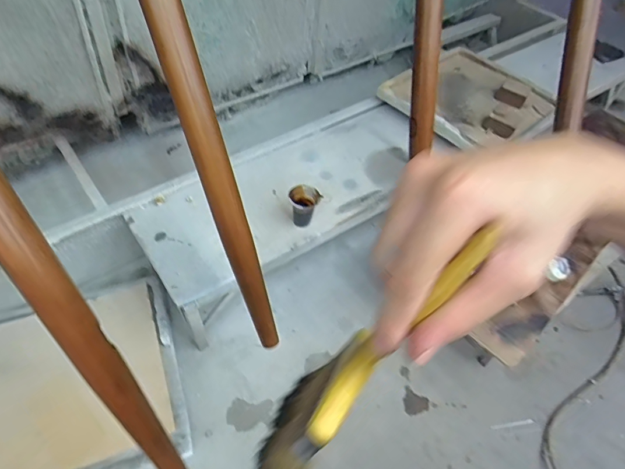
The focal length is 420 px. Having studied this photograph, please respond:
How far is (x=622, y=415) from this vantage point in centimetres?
154.2

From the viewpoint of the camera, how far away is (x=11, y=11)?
1383 mm

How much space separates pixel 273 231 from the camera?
5.063ft

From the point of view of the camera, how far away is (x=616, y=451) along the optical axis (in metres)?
1.482

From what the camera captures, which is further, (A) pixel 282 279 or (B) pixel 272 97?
(B) pixel 272 97

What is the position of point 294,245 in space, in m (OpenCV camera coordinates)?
(-0.068, 0.042, 1.521)

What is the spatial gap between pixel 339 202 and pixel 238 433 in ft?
3.193

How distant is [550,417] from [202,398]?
1.245 metres

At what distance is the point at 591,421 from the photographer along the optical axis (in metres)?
1.533

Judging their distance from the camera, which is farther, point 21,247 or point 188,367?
point 188,367

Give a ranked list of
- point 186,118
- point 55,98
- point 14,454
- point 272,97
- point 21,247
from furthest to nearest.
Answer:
point 272,97 > point 55,98 > point 14,454 > point 186,118 > point 21,247

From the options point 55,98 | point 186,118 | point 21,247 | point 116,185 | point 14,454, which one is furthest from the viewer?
point 116,185

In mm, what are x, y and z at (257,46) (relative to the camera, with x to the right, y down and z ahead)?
(-290, -974, 2148)

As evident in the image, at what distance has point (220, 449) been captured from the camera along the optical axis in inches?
55.37

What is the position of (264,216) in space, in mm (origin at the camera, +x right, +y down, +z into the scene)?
(-183, -70, 1568)

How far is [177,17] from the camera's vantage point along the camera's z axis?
39.2cm

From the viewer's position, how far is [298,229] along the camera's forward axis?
1.571m

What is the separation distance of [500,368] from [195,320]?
118.7 cm

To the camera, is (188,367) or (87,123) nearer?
(188,367)

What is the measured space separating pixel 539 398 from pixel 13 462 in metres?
1.813

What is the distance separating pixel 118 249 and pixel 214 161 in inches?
54.46

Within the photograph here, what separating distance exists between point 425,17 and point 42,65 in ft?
5.116

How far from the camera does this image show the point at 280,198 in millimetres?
1670
